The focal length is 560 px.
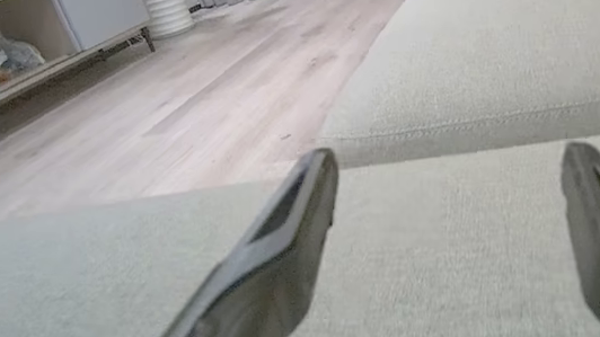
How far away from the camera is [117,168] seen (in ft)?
5.770

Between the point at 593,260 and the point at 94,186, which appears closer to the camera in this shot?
the point at 593,260

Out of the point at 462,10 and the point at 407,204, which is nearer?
the point at 407,204

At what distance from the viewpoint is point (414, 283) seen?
0.284 meters

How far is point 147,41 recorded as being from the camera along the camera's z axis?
3.253 meters

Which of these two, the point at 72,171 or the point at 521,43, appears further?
the point at 72,171

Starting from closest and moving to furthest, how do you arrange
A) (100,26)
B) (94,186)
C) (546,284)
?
1. (546,284)
2. (94,186)
3. (100,26)

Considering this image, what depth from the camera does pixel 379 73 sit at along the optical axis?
0.690 meters

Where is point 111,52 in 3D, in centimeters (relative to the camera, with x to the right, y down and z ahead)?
(-105.9, -68.0, 351.0)

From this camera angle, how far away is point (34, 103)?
9.475ft

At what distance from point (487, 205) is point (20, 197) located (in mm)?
1705

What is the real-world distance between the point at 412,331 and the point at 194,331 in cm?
20.1

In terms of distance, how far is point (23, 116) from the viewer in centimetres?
269.5

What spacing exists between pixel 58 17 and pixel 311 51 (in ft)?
3.824

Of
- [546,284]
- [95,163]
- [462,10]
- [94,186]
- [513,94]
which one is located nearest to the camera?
[546,284]

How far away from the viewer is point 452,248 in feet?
0.979

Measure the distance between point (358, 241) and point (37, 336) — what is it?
0.195 m

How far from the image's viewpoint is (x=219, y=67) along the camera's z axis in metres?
2.502

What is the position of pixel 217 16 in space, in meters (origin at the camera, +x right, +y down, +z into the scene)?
(-0.526, -0.997, 3.793)

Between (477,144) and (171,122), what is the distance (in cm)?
158.3

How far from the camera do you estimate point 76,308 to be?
39.3 cm

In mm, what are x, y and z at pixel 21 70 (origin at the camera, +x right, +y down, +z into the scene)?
(-1170, -434, 2712)

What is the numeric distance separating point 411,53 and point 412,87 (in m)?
0.112
